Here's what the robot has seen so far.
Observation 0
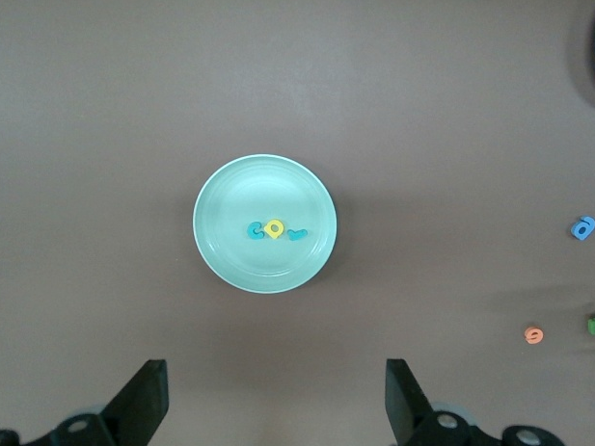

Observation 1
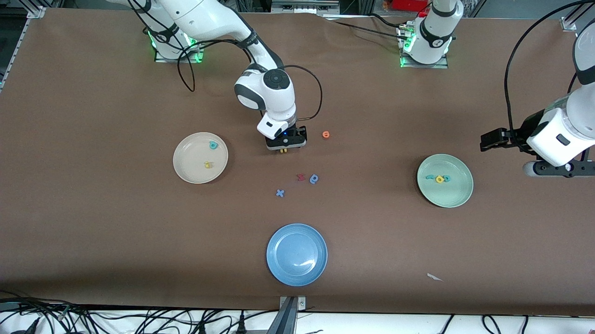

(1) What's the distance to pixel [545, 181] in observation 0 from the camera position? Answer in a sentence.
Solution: I'd say 52.4 cm.
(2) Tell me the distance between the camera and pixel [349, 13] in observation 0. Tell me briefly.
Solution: Approximately 47.8 cm.
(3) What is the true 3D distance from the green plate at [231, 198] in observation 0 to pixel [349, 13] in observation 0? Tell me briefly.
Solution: Around 28.7 cm.
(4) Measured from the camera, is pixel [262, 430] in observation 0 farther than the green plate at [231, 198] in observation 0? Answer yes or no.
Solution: Yes
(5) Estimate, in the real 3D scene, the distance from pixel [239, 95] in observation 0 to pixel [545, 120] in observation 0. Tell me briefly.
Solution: Just about 41.9 cm.
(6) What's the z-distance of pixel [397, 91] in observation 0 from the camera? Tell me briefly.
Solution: About 49.9 cm.
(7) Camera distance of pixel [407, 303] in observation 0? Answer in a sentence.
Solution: The depth is 56.8 cm.
